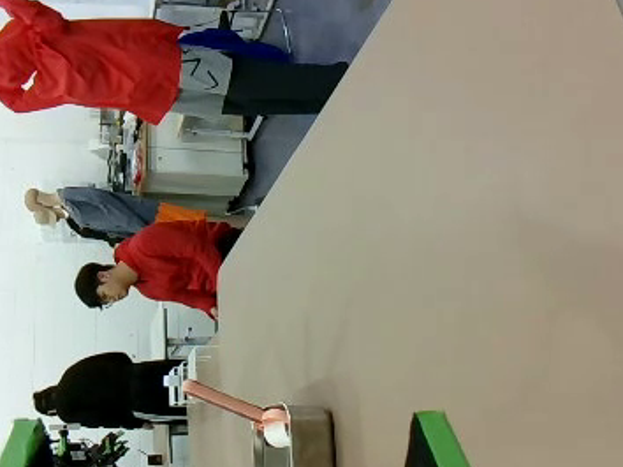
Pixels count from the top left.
How far back from the lens is point x=567, y=44? Report lengths in centimeters. Roughly is fine. 37 cm or so.
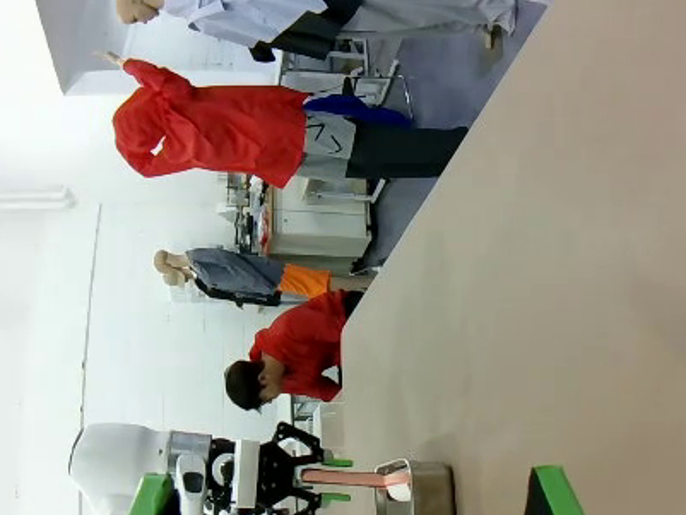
How far back from the lens is point x=134, y=120? Report lengths in centimeters. Roughly is fine. 256 cm or so.
